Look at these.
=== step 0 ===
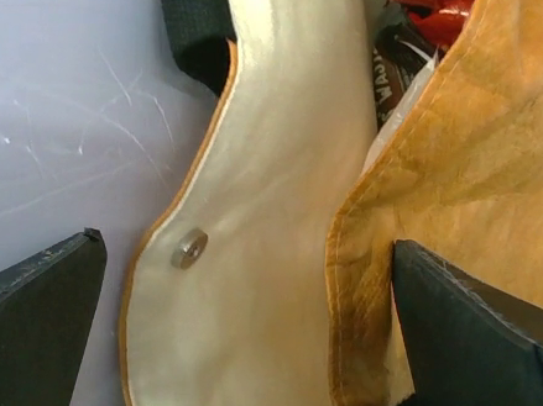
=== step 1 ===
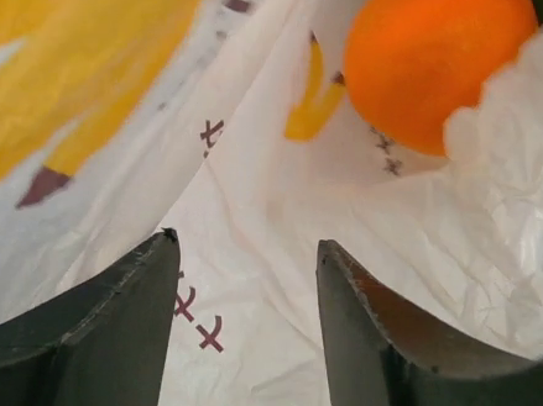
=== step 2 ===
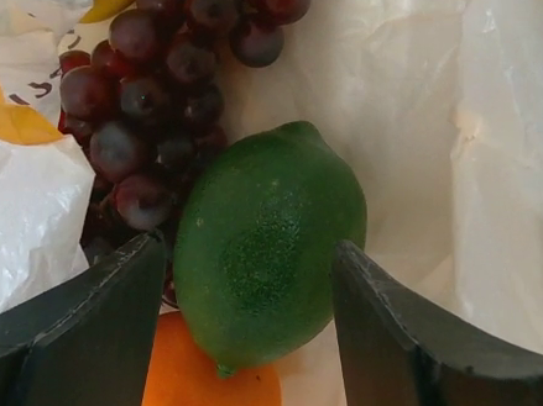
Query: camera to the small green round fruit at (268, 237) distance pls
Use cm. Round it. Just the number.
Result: 17
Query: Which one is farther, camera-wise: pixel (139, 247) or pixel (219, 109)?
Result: pixel (219, 109)
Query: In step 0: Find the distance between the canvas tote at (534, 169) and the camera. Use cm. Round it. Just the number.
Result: 18
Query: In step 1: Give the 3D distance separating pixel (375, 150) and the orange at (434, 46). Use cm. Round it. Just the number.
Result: 7
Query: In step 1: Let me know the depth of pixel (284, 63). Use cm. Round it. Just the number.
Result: 25
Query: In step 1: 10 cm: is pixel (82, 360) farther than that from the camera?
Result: No.
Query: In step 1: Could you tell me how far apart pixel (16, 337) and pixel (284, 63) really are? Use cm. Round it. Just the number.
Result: 19
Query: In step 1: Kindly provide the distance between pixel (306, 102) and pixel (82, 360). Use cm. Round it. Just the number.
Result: 19
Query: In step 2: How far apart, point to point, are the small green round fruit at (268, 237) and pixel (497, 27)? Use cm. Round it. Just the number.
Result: 11
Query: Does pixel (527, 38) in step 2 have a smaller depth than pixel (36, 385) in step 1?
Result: No.
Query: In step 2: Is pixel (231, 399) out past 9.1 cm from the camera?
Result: Yes.
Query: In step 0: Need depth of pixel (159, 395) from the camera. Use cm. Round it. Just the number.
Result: 16
